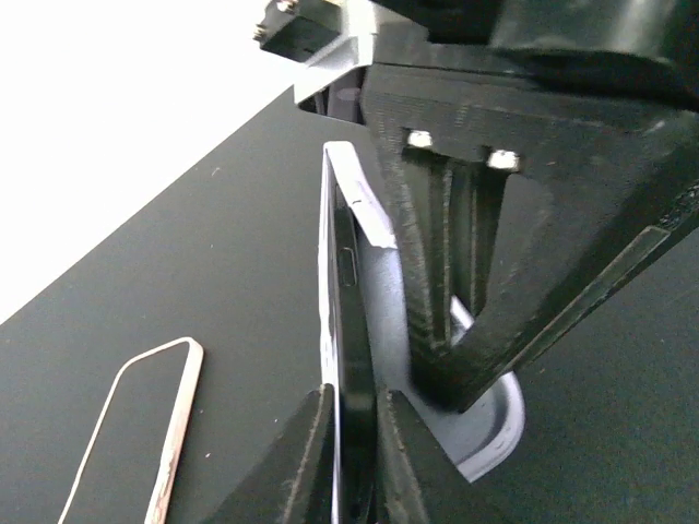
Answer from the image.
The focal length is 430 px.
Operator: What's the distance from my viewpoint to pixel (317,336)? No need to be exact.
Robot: 26 centimeters
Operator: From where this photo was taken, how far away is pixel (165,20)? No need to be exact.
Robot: 49 centimeters
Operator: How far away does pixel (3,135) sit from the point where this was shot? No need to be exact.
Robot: 48 centimeters
